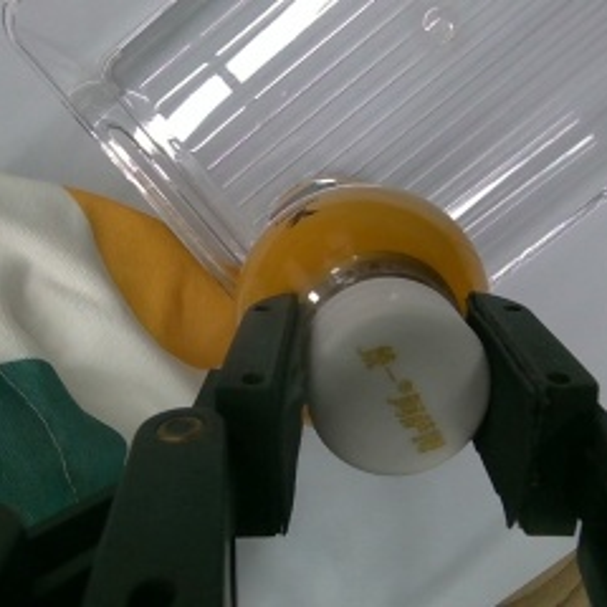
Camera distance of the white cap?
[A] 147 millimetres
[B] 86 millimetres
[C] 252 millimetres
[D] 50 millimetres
[B] 86 millimetres

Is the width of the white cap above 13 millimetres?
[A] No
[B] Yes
[B] Yes

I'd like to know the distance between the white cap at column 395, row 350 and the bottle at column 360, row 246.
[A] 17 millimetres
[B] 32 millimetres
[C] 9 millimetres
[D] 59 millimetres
[B] 32 millimetres

